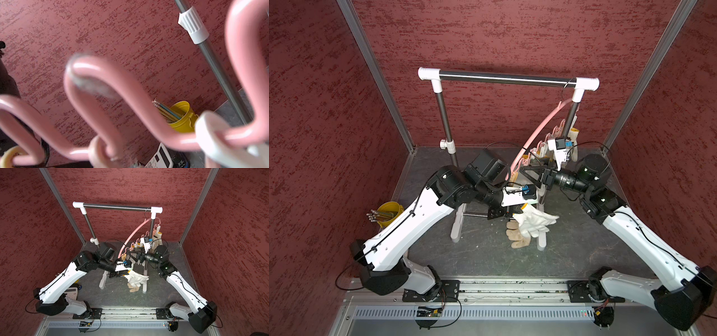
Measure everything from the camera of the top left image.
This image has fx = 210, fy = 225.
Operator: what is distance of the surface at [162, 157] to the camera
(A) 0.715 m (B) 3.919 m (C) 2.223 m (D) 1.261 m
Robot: A
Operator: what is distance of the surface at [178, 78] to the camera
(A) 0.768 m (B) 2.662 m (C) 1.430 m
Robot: A
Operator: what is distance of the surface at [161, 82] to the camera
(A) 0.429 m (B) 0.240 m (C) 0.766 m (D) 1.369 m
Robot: C
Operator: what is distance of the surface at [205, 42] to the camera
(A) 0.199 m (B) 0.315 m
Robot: B
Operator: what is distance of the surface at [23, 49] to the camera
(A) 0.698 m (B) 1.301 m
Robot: A
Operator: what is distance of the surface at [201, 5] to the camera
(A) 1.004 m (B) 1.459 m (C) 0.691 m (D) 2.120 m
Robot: C
